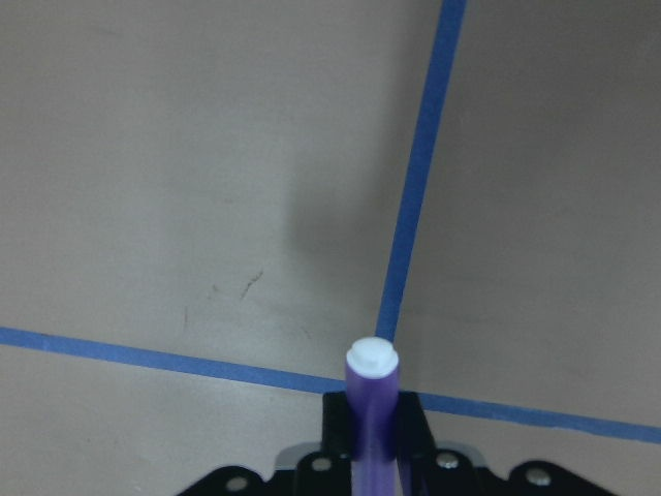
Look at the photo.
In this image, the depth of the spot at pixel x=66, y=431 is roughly 26.2 centimeters.
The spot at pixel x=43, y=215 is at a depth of 22.9 centimeters.
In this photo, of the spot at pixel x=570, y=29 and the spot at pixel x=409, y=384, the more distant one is the spot at pixel x=409, y=384.
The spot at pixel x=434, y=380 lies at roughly 25.1 centimeters from the camera.
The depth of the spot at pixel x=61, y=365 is 25.1 centimeters.
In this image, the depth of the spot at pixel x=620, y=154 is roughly 21.7 centimeters.
